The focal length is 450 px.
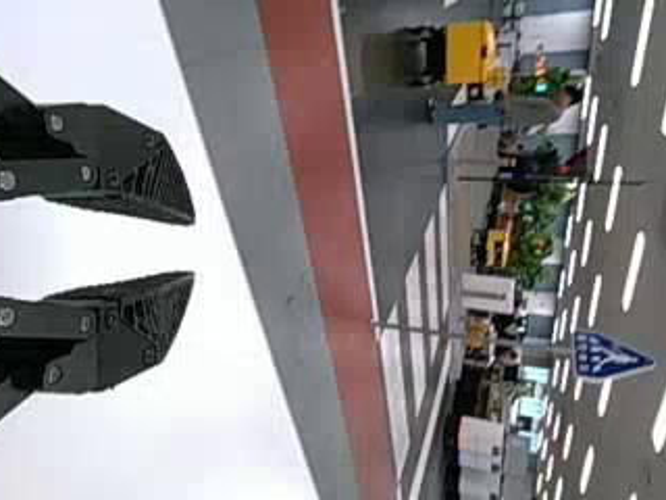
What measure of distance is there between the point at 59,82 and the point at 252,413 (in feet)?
1.564

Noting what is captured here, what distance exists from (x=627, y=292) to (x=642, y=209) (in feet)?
4.267

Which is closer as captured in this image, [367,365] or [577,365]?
[577,365]

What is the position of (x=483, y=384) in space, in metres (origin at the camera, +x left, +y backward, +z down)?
(-3.192, -9.418, 2.839)

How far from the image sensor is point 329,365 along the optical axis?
303.4 centimetres

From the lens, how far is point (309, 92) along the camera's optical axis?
2.469 meters

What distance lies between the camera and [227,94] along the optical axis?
1827mm

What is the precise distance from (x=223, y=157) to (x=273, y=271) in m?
0.661

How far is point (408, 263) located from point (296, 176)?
2.635 metres

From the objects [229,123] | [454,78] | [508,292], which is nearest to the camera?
[229,123]

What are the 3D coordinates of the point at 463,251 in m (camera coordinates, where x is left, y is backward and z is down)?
(-2.359, -8.101, 0.019)

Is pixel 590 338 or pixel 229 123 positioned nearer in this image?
pixel 229 123

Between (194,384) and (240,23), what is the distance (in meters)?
1.749

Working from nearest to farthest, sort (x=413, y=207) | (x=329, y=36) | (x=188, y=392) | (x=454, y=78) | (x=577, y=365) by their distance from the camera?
(x=188, y=392) → (x=329, y=36) → (x=577, y=365) → (x=454, y=78) → (x=413, y=207)

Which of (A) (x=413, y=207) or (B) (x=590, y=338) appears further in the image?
(A) (x=413, y=207)

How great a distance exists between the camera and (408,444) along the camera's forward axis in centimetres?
538.3

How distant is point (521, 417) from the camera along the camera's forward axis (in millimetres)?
10725

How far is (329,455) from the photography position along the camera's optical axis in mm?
3124

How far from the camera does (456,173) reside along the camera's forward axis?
682.6 cm

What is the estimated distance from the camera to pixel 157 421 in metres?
0.475

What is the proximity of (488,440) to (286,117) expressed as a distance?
772.5 cm

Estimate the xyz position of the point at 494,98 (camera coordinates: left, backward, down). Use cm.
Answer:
(-297.5, -817.9, -278.2)

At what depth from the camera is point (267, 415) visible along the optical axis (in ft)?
2.235
